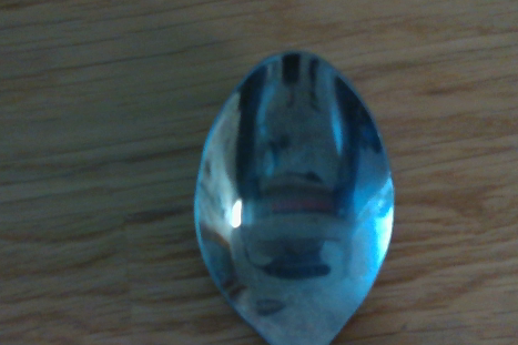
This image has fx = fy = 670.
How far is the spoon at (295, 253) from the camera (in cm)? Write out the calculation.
Real size ≈ 3.5 cm
Endpoints: (197, 236), (378, 269)
Size in the image = √((378 - 197)² + (269 - 236)²) = 184 px
Distance = focal length · real size / size in the image = 670 · 3.5 / 184 = 12.7 cm
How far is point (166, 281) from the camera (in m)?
0.146
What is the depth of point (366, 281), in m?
0.130
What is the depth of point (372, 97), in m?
0.152
